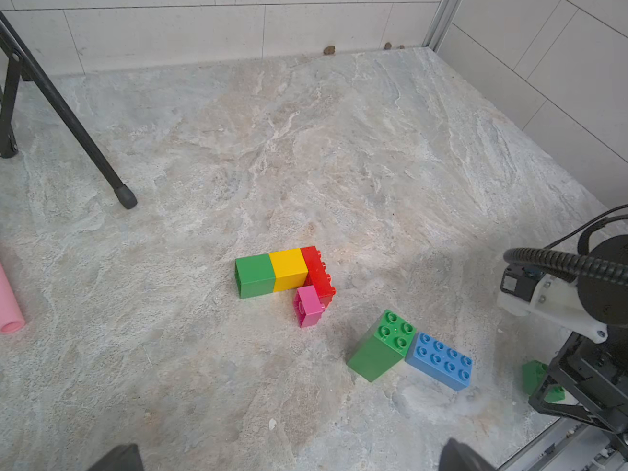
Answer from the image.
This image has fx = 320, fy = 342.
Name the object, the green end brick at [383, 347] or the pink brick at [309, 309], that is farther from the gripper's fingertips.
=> pink brick
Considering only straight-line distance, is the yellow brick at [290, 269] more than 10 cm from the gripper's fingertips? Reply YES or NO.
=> YES.
